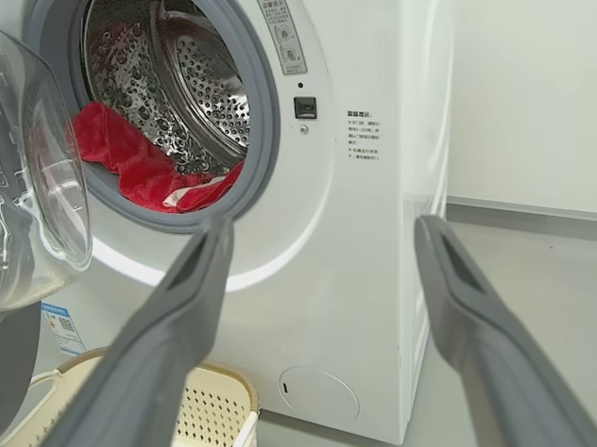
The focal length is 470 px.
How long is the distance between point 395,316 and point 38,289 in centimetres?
33.8

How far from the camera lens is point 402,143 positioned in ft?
1.341

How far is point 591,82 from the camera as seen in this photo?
32.42 inches

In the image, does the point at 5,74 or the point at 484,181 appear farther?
the point at 484,181

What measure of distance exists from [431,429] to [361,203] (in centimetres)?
36.7

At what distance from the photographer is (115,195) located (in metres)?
0.601

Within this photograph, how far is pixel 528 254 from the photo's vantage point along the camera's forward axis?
3.106 ft

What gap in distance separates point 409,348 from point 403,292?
110 mm

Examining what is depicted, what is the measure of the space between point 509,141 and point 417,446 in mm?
628

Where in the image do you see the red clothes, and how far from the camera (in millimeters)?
(126, 158), 637 millimeters

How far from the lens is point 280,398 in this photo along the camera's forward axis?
63.5cm

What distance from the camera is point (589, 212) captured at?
0.925 metres

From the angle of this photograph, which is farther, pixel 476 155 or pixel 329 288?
pixel 476 155

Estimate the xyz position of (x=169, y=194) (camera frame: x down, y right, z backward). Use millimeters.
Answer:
(-39, -172, -613)

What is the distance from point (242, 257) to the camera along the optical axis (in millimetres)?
552

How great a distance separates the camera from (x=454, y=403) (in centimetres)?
64.7

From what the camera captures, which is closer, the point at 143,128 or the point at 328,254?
the point at 328,254

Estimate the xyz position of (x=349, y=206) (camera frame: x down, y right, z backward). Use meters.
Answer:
(-0.017, 0.049, -0.450)
